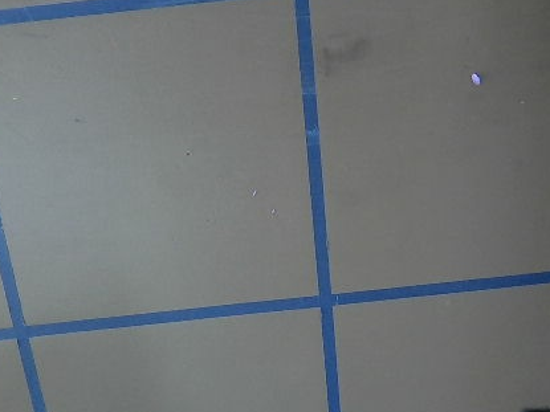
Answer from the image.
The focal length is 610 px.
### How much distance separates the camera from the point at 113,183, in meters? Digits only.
0.456

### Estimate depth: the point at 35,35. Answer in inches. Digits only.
16.7

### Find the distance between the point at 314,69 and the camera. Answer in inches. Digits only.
17.0

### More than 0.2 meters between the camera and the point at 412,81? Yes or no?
Yes.

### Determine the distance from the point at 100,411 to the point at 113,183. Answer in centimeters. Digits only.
19.9

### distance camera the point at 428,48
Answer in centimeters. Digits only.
42.8

